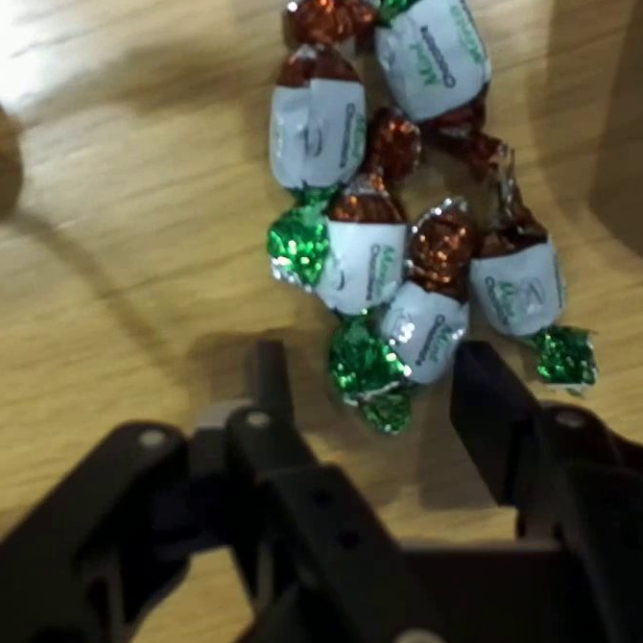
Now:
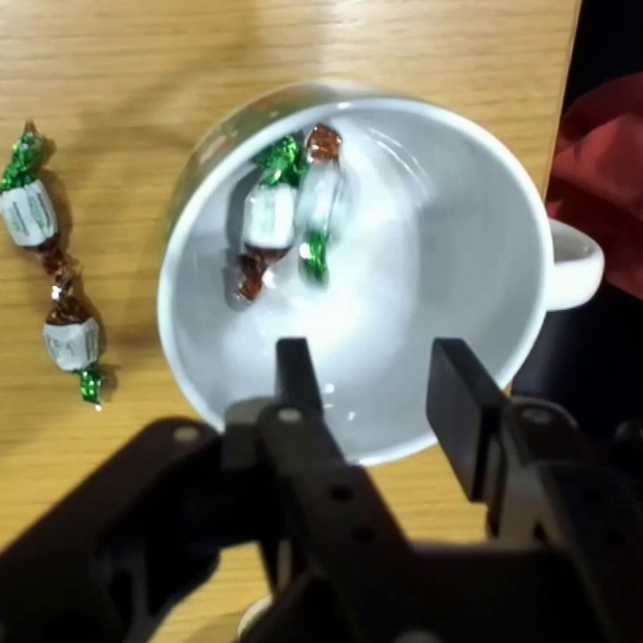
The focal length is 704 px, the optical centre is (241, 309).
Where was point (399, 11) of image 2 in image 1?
out of view
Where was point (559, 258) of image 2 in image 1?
out of view
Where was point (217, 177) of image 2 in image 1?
out of view
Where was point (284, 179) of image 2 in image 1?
out of view
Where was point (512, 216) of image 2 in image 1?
out of view
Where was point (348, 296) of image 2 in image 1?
out of view
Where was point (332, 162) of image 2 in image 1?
out of view
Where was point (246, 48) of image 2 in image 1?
out of view
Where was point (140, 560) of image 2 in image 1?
on the gripper
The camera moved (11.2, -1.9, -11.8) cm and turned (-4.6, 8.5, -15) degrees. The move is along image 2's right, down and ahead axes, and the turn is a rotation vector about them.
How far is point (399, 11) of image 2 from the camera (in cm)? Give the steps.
Match in image 1: out of view, so can't triangulate
Depth ≈ 26.0 cm
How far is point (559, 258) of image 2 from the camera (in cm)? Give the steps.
Match in image 1: out of view, so can't triangulate
Depth ≈ 23.8 cm
